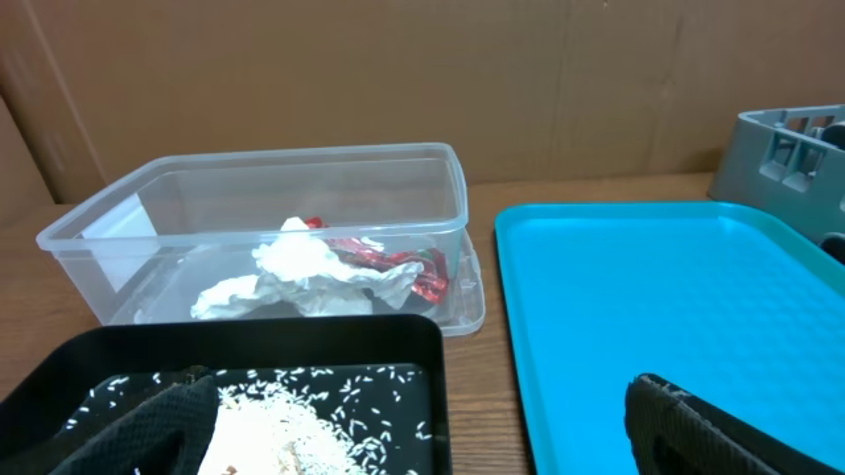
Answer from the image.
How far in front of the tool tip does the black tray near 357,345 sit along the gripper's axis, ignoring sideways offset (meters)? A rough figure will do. Around 0.18 meters
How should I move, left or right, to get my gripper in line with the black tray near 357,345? Left
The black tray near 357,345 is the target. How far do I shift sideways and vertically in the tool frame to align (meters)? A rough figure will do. Left by 0.05 meters, down by 0.14 meters
